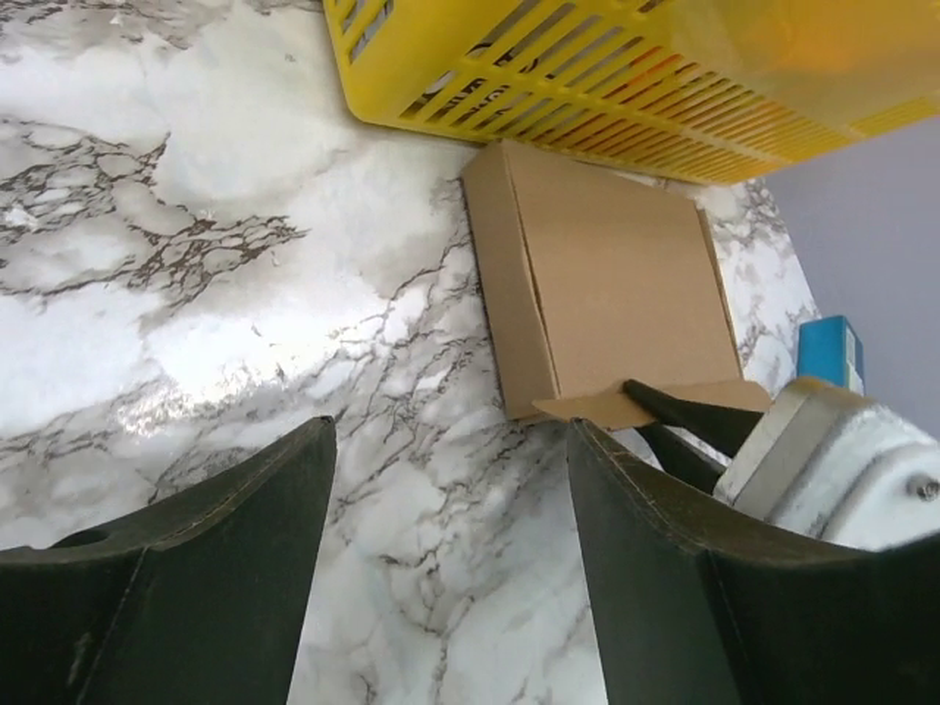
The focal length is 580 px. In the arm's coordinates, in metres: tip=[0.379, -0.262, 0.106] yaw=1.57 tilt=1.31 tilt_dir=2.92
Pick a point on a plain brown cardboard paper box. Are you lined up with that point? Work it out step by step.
Plain brown cardboard paper box: pixel (602, 278)
Spot straight below the gripper: (308, 473)
Gap right in the picture ≈ 0.132 m
Gap up in the picture ≈ 0.108 m
Picture right, in the arm's axes = (cos(yaw), sin(yaw)) = (cos(1.57), sin(1.57)) = (0.001, 1.000)
Picture up, in the arm's axes = (-sin(yaw), cos(yaw)) = (-1.000, 0.001)
Move = gap right × picture right + gap up × picture up = 0.132 × (0.001, 1.000) + 0.108 × (-1.000, 0.001) = (-0.108, 0.132) m
Target = tip + move = (0.379, -0.262) + (-0.108, 0.132) = (0.271, -0.130) m
Distance to move = √((-0.108)² + 0.132²) = 0.171 m
Lined up (within 0.02 m)? 0.171 ≥ 0.02, so no
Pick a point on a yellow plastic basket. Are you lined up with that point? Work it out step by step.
Yellow plastic basket: pixel (707, 91)
Spot straight below the gripper: (308, 473)
Gap right in the picture ≈ 0.144 m
Gap up in the picture ≈ 0.190 m
Picture right, in the arm's axes = (cos(yaw), sin(yaw)) = (cos(1.57), sin(1.57)) = (0.001, 1.000)
Picture up, in the arm's axes = (-sin(yaw), cos(yaw)) = (-1.000, 0.001)
Move = gap right × picture right + gap up × picture up = 0.144 × (0.001, 1.000) + 0.190 × (-1.000, 0.001) = (-0.190, 0.144) m
Target = tip + move = (0.379, -0.262) + (-0.190, 0.144) = (0.189, -0.118) m
Distance to move = √((-0.190)² + 0.144²) = 0.238 m
Lined up (within 0.02 m)? 0.238 ≥ 0.02, so no
